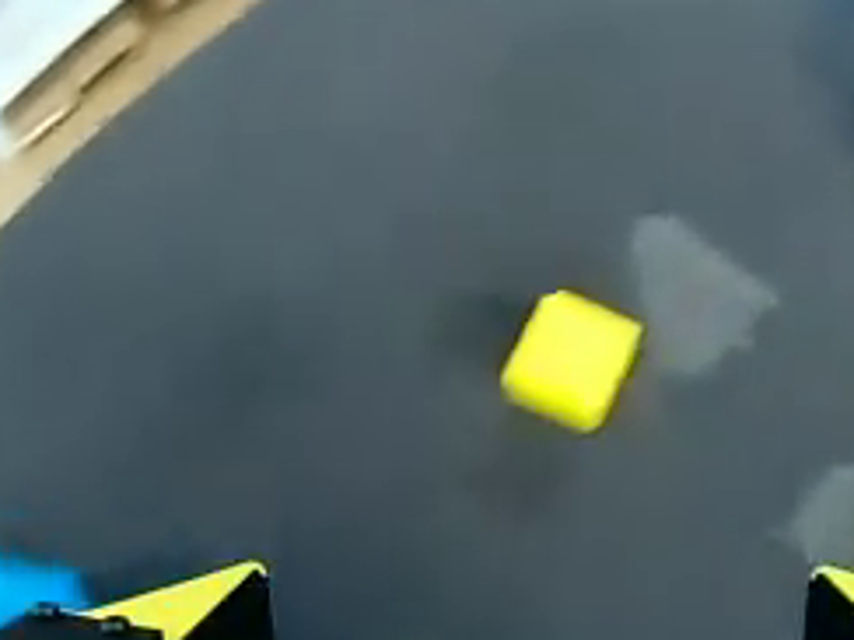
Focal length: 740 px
The width across the yellow cube at (565, 365) works out to 3.3 cm.
